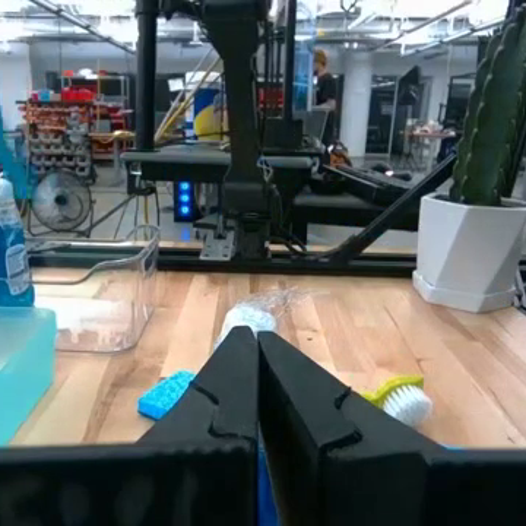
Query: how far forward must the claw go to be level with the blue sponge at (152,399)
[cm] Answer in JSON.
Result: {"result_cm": 27.0}
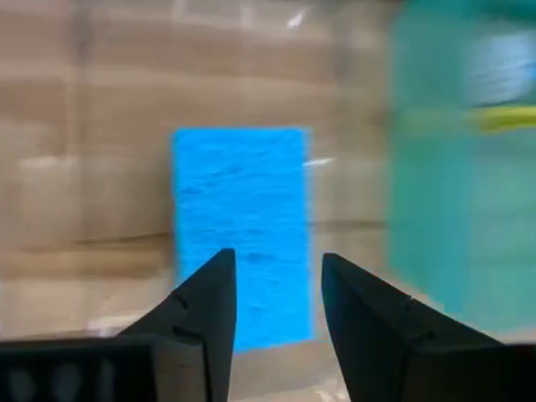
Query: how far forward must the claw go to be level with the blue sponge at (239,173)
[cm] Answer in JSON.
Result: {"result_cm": 4.5}
